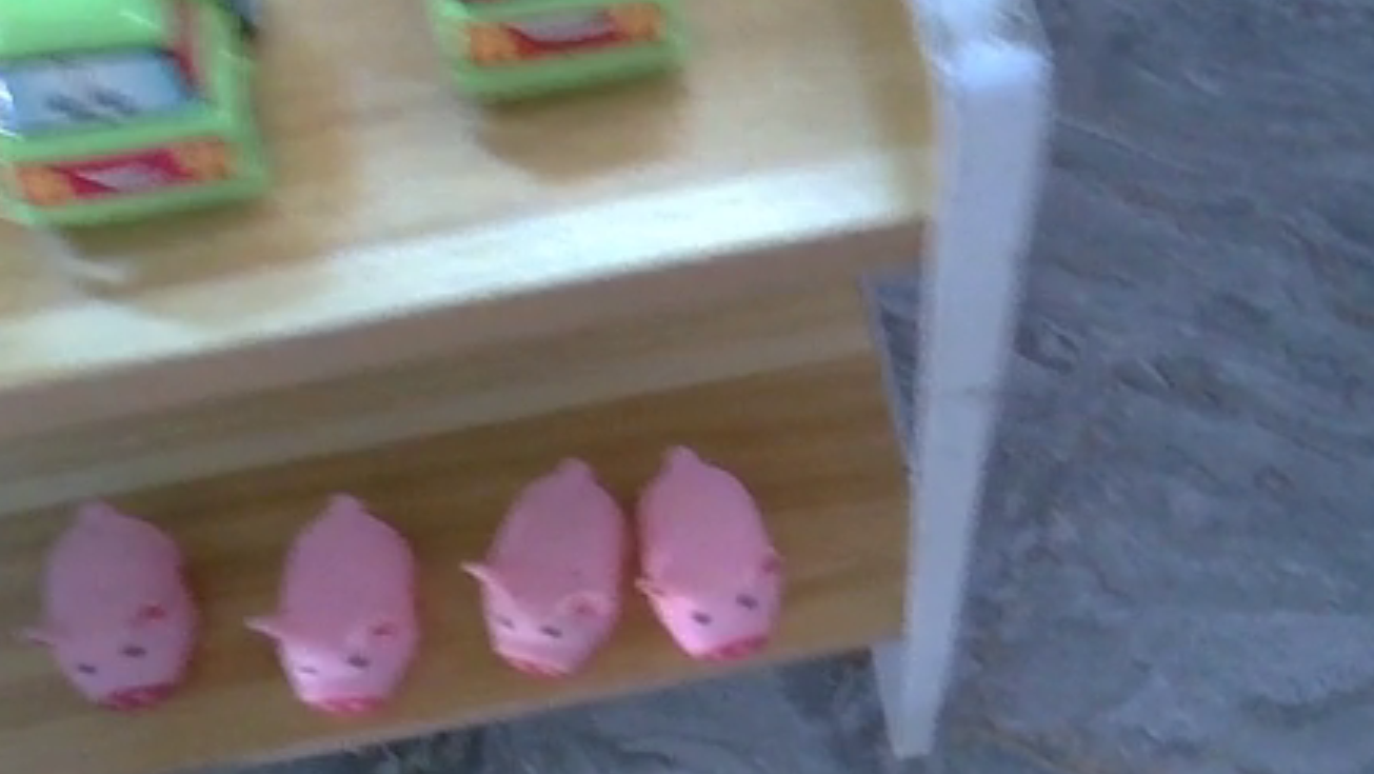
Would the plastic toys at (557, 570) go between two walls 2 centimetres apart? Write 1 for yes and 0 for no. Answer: 0
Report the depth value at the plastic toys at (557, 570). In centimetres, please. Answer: 29.0 centimetres.
